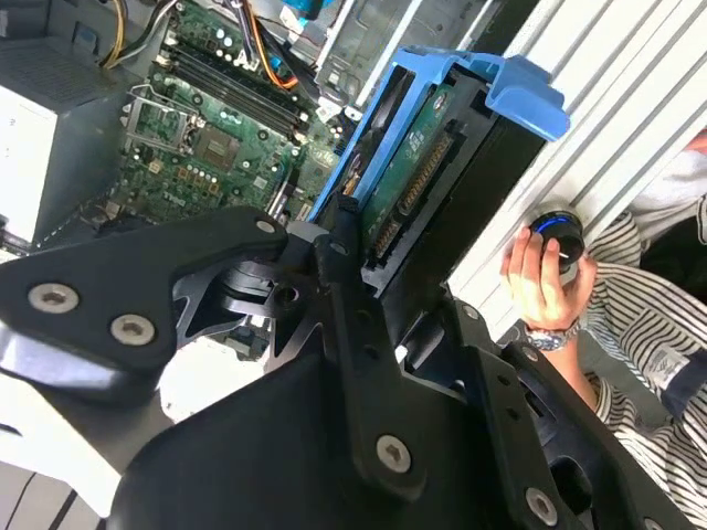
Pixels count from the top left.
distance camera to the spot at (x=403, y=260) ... 12.8 centimeters
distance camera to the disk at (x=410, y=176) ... 12.0 centimeters
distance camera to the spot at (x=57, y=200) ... 39.4 centimeters
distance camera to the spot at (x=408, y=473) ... 6.2 centimeters
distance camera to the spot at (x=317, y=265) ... 11.3 centimeters
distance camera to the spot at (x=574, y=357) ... 60.8 centimeters
